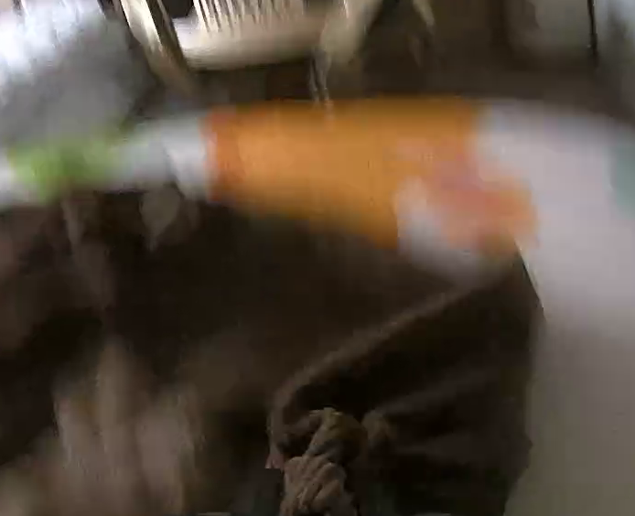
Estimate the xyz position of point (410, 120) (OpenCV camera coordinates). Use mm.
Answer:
(57, -85, 411)

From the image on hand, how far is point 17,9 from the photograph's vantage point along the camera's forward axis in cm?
142.8

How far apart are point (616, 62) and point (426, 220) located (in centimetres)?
138.6

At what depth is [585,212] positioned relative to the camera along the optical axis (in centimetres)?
30.2

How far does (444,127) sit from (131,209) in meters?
0.200

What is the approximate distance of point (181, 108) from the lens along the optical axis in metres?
1.216

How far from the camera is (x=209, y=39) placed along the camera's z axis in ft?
3.635

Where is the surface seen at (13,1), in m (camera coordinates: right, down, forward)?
(-0.717, -0.630, 1.424)

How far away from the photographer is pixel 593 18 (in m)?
1.634

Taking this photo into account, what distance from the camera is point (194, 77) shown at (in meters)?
1.162

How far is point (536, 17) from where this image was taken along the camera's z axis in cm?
167.1

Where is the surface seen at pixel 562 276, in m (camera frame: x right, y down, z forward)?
(0.101, 0.006, 0.267)

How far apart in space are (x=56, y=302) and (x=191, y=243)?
0.192 feet

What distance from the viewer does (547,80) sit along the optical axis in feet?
5.313

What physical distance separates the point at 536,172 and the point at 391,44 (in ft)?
2.788

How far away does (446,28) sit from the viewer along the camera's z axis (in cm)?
180.4
